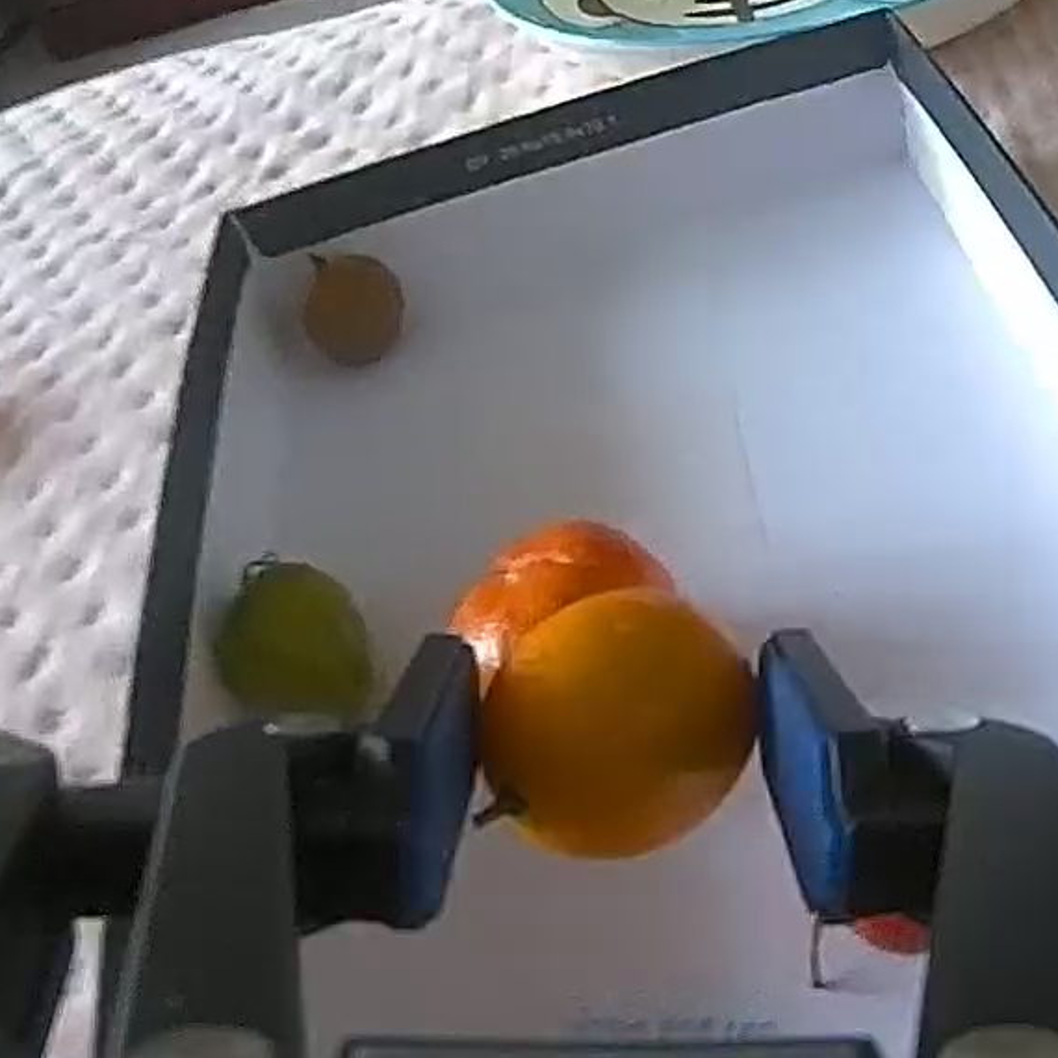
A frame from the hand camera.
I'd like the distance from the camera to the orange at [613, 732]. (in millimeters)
Around 132 millimeters.
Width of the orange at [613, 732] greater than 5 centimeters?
No.
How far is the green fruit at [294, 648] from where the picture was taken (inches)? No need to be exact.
Around 9 inches.
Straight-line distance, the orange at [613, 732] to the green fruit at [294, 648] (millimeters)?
Around 123 millimeters.
